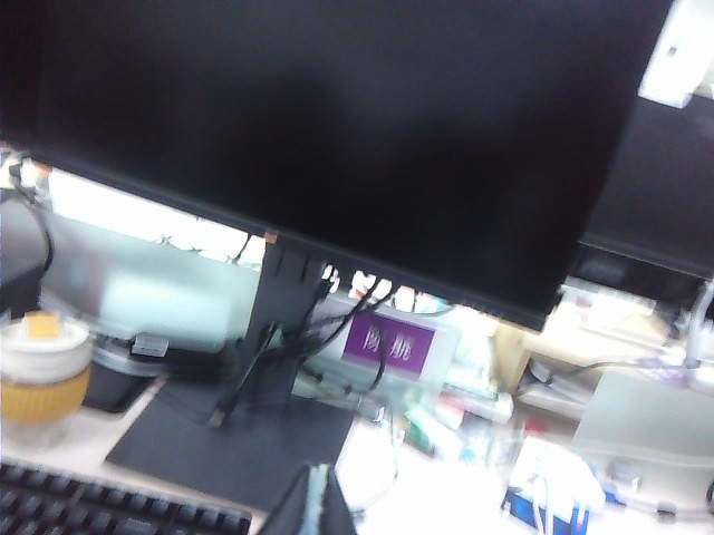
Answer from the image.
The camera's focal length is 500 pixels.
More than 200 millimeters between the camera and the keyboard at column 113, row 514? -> Yep
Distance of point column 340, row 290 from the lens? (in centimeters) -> About 64.9 centimeters
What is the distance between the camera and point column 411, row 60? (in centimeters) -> About 42.5 centimeters
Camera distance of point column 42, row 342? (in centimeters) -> About 48.3 centimeters
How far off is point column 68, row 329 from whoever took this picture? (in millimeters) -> About 513 millimeters
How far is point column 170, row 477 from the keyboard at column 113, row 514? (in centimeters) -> About 9.0 centimeters
